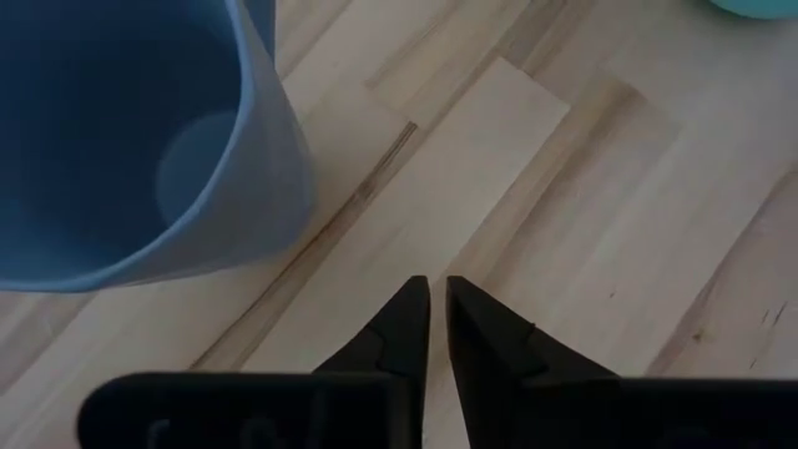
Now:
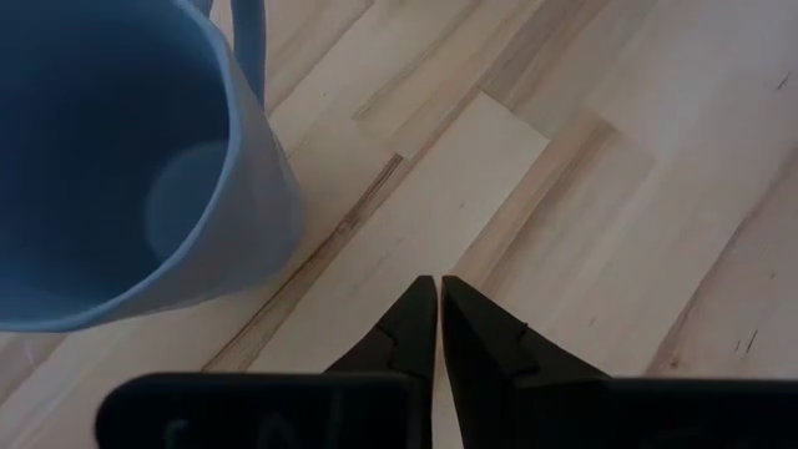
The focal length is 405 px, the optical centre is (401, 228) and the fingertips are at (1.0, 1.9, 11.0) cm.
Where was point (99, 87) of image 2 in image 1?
[105, 49]
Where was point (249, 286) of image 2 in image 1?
[260, 258]
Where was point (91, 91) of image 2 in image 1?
[97, 53]
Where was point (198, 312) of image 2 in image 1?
[214, 280]
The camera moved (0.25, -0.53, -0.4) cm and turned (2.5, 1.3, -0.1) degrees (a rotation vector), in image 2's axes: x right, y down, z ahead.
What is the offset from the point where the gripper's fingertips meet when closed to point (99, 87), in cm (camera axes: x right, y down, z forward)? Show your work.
Match in image 1: (105, 49)
Lens distortion: small
Corrected for the turn = (105, 49) rotated by (-2.5, -1.3, 0.1) degrees = (97, 66)
Parallax in y = 66 - 87 = -21 px
Pixels from centre = 66 - 228 = -162 px
Depth = (focal length * move down - pixels from centre * move ahead) / parallax = (405 * (-0.53) - (-162) * (-0.4)) / (-21) = (-214.65 - 64.8) / (-21) = -279.45 / (-21) = 13.3 cm
Right of the camera: about -10.1 cm
Down from the camera: about -4.7 cm
Offset = (right, down, depth) - fingertips = (-10.1, -4.7, 13.3) - (1.0, 1.9, 11.0) = (-11.1, -6.6, 2.3) cm
Between the fingers? no
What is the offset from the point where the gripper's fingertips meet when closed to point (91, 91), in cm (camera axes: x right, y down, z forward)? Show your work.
Match in image 1: (97, 53)
Lens distortion: small
Corrected for the turn = (97, 53) rotated by (-2.5, -1.3, 0.1) degrees = (88, 70)
Parallax in y = 70 - 91 = -21 px
Pixels from centre = 70 - 228 = -158 px
Depth = (focal length * move down - pixels from centre * move ahead) / parallax = (405 * (-0.53) - (-158) * (-0.4)) / (-21) = (-214.65 - 63.2) / (-21) = -277.85 / (-21) = 13.2 cm
Right of the camera: about -10.3 cm
Down from the camera: about -4.5 cm
Offset = (right, down, depth) - fingertips = (-10.3, -4.5, 13.2) - (1.0, 1.9, 11.0) = (-11.3, -6.4, 2.2) cm
Between the fingers? no
